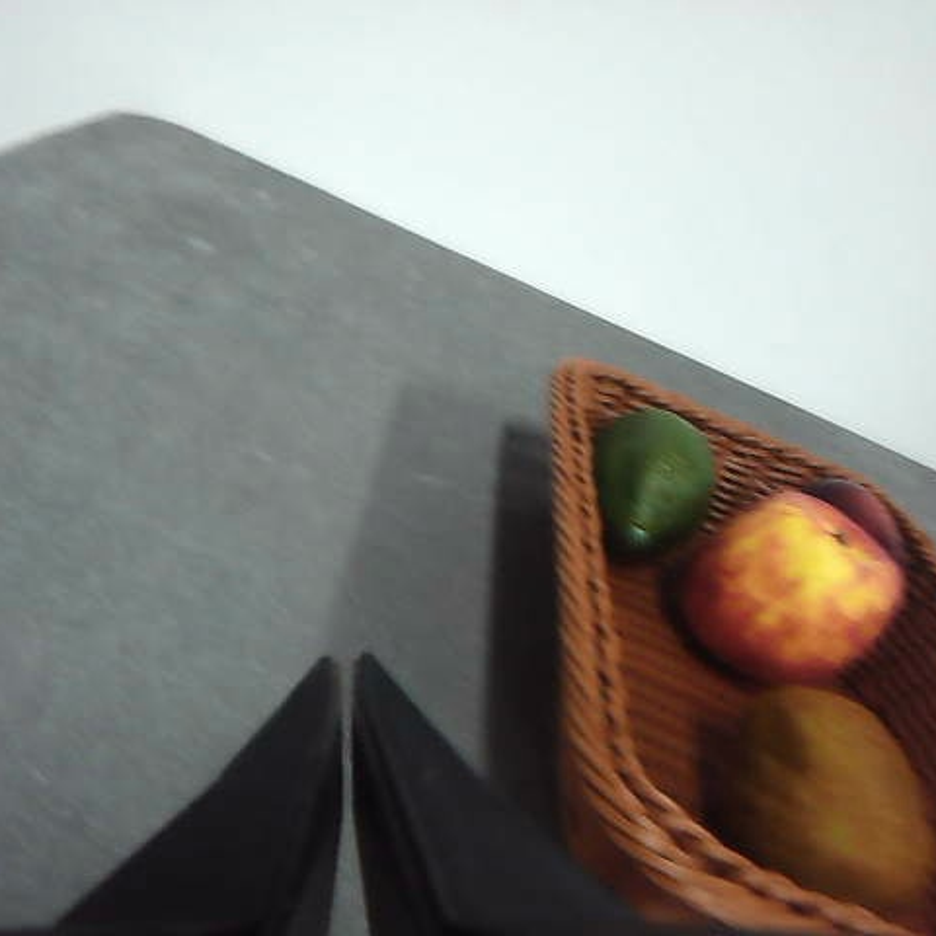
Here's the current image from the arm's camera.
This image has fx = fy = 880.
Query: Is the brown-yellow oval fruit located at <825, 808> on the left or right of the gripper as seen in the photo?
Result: right
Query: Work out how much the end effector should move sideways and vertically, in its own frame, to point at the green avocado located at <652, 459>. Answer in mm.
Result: 127mm to the right; 56mm down
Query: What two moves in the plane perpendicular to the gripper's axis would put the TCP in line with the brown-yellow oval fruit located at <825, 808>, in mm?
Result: 133mm to the right; 106mm down
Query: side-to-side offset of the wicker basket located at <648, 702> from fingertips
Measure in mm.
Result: 107mm to the right
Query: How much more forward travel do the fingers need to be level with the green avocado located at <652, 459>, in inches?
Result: 9.7in
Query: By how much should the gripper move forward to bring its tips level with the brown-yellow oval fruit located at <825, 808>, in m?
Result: 0.096m
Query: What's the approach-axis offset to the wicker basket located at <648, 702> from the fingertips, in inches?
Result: 6.6in
